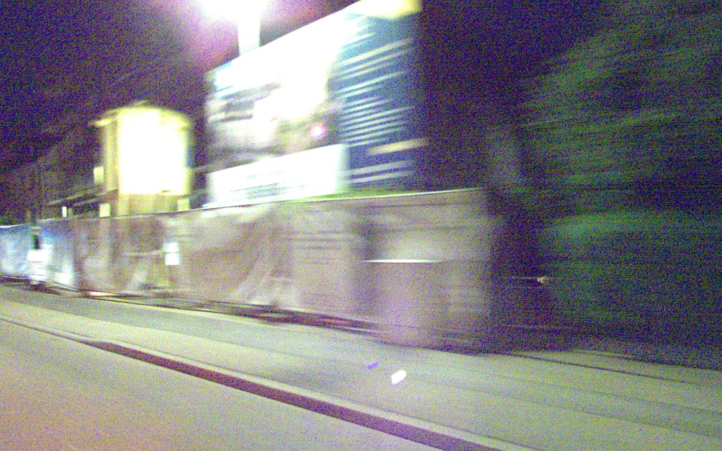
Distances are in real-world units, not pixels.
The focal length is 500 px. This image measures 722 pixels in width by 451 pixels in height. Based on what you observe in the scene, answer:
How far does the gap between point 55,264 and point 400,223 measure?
11.0 meters

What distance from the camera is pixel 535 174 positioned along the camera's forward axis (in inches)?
530

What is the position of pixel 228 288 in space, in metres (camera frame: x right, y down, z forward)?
(-2.42, 1.11, 9.03)

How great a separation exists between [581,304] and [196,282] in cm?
668

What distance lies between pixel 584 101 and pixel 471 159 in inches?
281

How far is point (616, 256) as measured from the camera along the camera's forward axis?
5.88m

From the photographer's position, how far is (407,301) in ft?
21.1

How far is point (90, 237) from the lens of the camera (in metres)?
11.6

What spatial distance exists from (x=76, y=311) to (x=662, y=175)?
10.4 m

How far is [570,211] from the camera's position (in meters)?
8.01

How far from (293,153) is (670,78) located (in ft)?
18.3

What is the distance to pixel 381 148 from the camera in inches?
307

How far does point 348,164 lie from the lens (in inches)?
322

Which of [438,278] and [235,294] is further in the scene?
[235,294]

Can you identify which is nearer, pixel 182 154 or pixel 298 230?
pixel 298 230

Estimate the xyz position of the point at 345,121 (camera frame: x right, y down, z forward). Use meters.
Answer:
(-0.26, -1.64, 8.23)

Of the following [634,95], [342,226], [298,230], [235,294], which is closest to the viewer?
[634,95]

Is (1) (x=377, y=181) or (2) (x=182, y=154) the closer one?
(1) (x=377, y=181)

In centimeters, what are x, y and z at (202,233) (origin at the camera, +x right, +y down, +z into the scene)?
(-302, 16, 939)

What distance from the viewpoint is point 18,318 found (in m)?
9.29

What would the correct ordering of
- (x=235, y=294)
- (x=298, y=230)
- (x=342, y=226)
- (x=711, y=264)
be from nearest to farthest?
(x=711, y=264) < (x=342, y=226) < (x=298, y=230) < (x=235, y=294)

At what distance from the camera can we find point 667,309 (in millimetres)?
5613

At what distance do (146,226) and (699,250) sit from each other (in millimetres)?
9430
